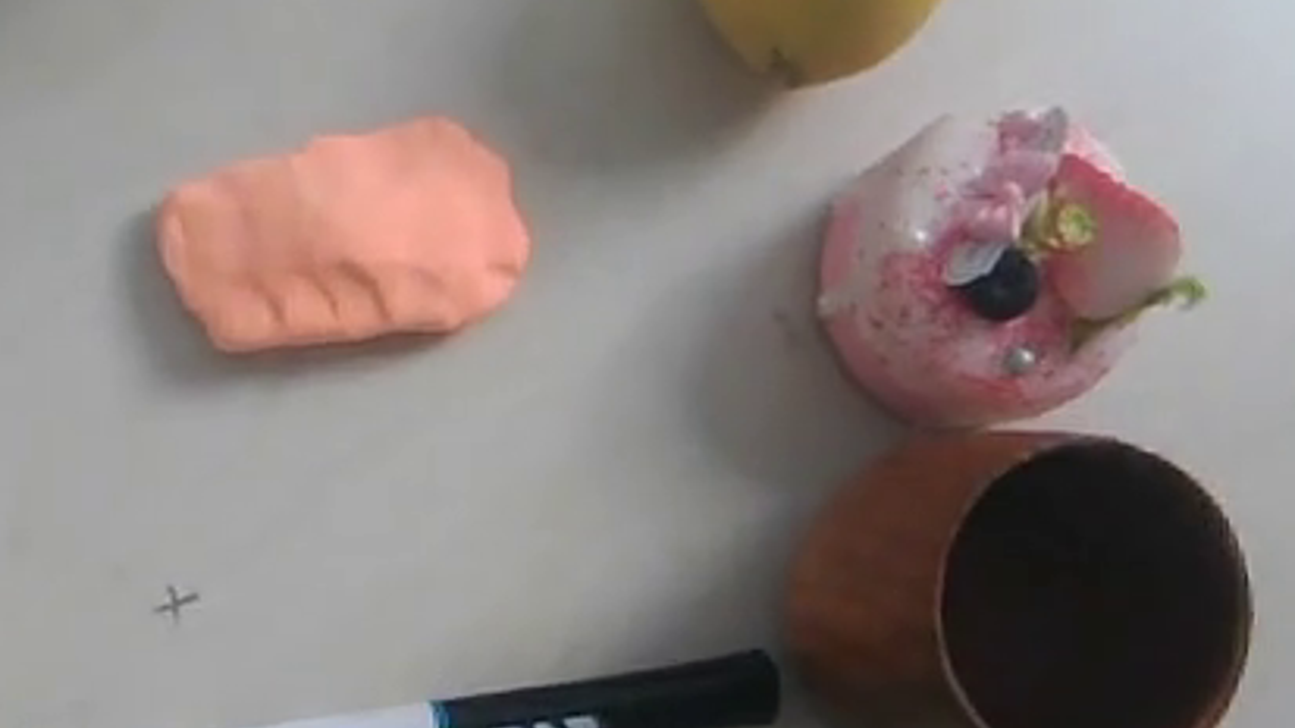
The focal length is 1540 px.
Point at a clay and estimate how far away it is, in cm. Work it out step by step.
Pixel: (359, 236)
Endpoints: (171, 275), (515, 209)
Size in the image = √((515 - 171)² + (275 - 209)²) = 350 px
Actual size ≈ 7.4 cm
Depth = focal length · actual size / size in the image = 1540 · 7.4 / 350 = 32.6 cm
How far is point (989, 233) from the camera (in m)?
0.318
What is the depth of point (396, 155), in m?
0.328
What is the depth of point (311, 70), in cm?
33.1
